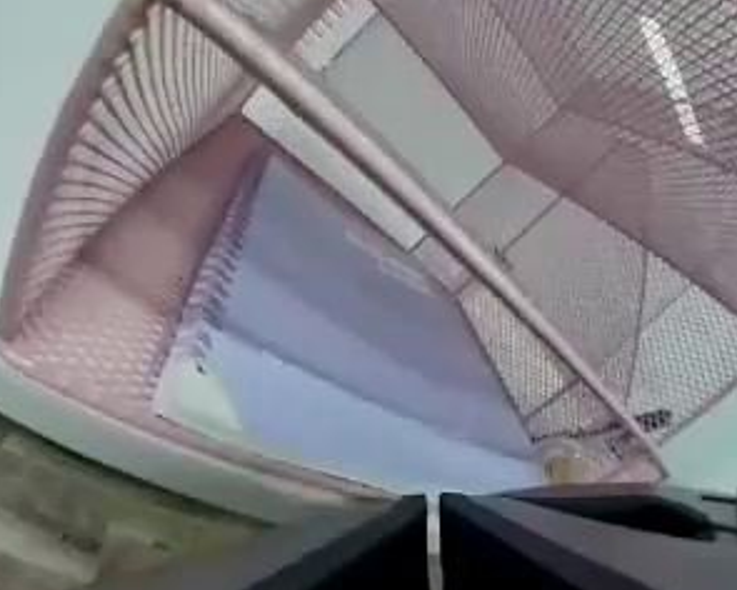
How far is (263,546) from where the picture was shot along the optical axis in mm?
73

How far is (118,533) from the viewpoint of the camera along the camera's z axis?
0.638 meters

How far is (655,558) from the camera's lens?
53 mm

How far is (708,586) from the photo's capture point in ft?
0.141

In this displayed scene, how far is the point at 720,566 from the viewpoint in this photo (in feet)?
0.151

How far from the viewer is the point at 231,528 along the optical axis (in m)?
0.814

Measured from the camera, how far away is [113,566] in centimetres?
58.2

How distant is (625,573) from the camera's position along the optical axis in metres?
0.051
